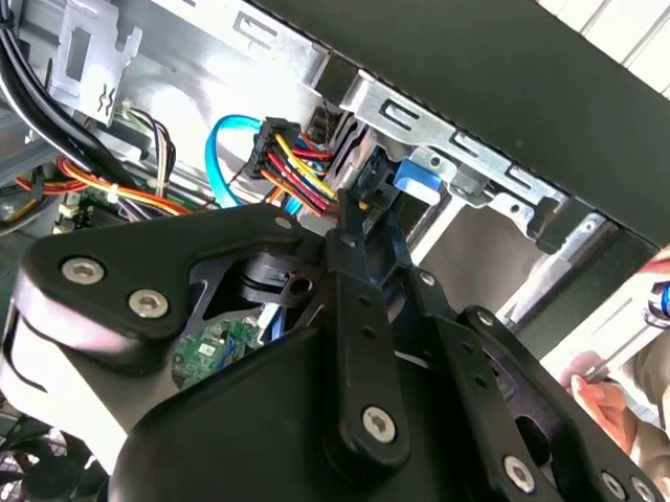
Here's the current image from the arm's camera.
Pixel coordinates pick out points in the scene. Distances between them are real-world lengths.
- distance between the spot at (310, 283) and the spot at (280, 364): 4 cm
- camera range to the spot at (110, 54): 22 cm
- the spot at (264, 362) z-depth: 7 cm
